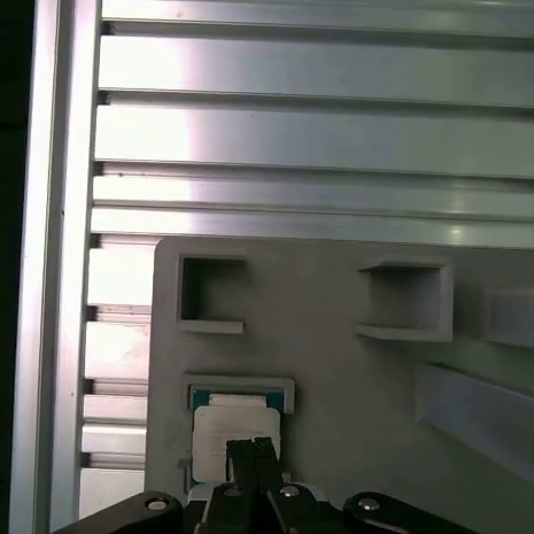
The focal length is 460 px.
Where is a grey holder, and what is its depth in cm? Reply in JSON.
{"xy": [411, 287], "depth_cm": 23.5}
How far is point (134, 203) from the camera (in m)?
0.253
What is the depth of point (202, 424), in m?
0.226
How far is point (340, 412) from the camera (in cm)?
24.1
